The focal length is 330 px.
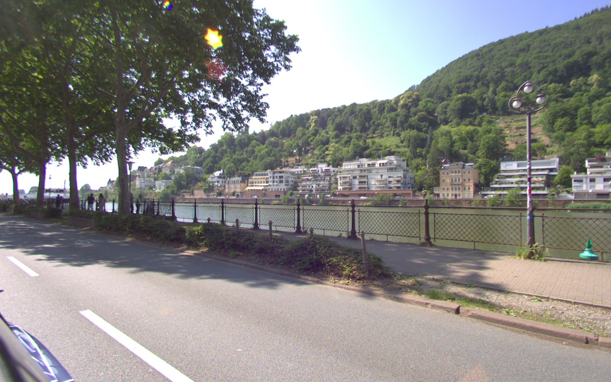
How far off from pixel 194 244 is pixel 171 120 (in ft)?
83.9

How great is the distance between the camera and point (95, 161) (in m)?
39.8

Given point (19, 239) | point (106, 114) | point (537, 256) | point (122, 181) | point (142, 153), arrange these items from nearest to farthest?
point (537, 256) < point (19, 239) < point (122, 181) < point (106, 114) < point (142, 153)

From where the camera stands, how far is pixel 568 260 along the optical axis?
7.19 m

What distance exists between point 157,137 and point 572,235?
29.0 meters

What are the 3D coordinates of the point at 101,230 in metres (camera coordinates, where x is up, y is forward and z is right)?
(-1.74, 14.91, -9.16)

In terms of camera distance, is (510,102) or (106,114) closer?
(510,102)

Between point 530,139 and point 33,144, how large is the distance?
51408mm

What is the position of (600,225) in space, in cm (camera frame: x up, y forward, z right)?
(-71, 701, 618)

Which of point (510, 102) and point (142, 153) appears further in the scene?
point (142, 153)

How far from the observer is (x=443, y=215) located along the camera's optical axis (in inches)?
364

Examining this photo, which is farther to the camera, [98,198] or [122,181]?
[98,198]

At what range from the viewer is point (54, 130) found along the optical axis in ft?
125

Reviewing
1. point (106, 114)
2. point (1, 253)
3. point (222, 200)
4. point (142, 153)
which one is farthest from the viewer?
point (142, 153)

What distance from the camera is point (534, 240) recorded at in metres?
7.38

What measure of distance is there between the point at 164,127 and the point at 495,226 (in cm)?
2792

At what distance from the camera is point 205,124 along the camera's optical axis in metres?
23.8

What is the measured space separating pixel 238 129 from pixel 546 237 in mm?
19011

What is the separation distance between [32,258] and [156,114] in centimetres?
2192

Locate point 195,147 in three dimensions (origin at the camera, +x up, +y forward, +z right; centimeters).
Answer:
(376, 2925, -967)

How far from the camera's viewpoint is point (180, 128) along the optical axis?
1096 inches

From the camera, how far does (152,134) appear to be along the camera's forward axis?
2781cm

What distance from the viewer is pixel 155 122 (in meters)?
30.4
